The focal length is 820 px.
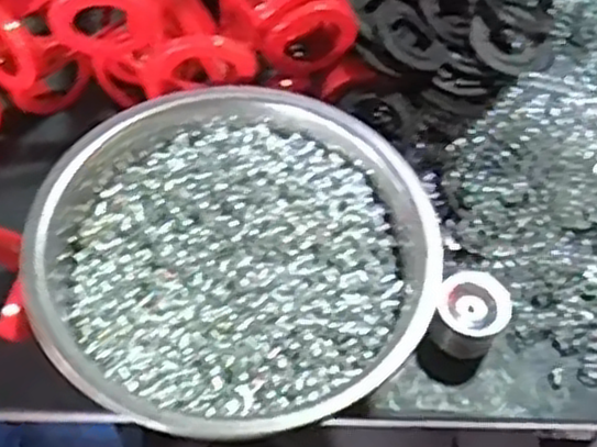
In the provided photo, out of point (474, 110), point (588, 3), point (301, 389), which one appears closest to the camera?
point (301, 389)

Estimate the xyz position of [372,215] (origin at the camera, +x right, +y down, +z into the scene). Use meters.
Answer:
(0.037, -0.004, 0.414)

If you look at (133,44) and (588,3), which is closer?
(133,44)

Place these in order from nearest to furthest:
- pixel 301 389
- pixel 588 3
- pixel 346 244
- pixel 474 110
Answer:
1. pixel 301 389
2. pixel 346 244
3. pixel 474 110
4. pixel 588 3

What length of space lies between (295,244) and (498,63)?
170 mm

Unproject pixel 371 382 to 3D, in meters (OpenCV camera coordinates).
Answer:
(0.031, 0.069, 0.353)

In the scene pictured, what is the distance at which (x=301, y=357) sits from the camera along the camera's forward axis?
0.377 metres

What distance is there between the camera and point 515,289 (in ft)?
1.483

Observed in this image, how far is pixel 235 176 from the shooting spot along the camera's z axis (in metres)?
0.428

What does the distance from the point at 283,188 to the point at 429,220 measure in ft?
0.262

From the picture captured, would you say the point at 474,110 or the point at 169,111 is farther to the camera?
the point at 474,110

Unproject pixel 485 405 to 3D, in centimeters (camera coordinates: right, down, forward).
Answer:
(9.6, 9.4, 42.0)

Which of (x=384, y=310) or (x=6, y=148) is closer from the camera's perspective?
(x=384, y=310)

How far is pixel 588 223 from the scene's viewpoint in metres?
0.459

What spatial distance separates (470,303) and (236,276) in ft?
0.397

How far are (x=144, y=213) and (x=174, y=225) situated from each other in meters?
0.016

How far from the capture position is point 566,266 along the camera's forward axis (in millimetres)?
456

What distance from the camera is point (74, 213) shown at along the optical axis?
1.359 ft

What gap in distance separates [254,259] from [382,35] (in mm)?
149

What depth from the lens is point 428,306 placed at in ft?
1.202

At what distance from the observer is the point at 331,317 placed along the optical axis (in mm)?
389

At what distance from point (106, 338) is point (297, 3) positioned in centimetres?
19.8

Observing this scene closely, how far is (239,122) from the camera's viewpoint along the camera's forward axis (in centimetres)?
44.1
